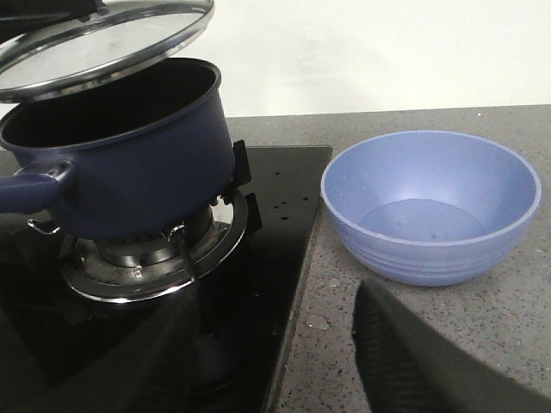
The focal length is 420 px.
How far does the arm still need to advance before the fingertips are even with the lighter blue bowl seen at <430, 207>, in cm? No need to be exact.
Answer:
About 25 centimetres
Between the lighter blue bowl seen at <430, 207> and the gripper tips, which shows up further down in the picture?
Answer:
The gripper tips
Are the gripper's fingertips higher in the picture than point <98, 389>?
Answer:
Yes
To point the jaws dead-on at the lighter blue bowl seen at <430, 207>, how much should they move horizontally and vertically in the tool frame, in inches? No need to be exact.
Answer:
5 inches right / 3 inches down
